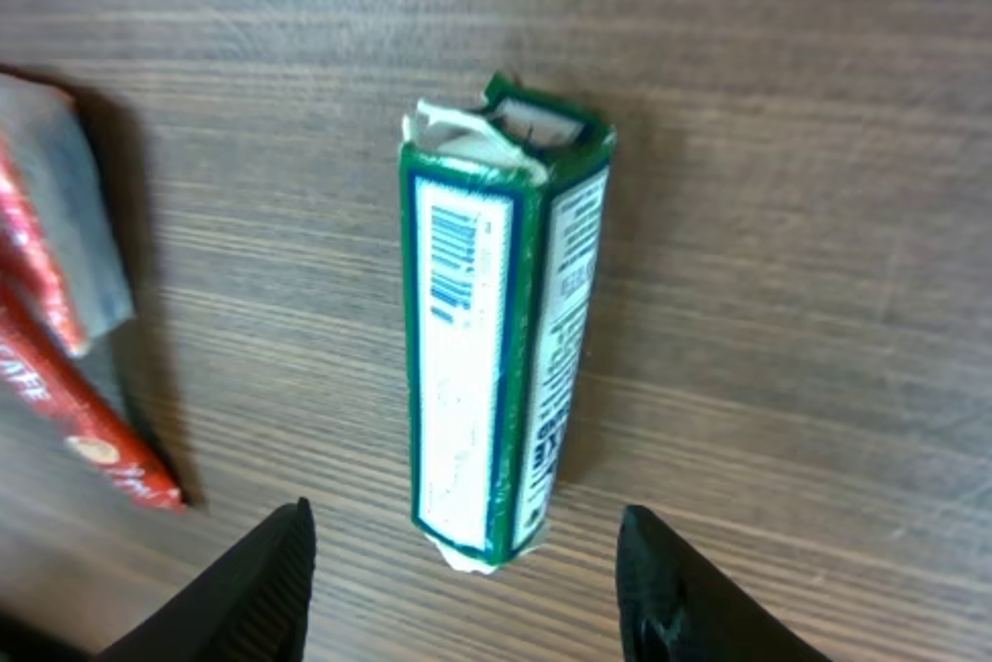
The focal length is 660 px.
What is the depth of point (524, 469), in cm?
13.5
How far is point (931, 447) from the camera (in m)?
0.130
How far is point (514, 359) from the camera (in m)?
0.117
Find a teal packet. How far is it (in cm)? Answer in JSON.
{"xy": [504, 163], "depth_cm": 10.0}
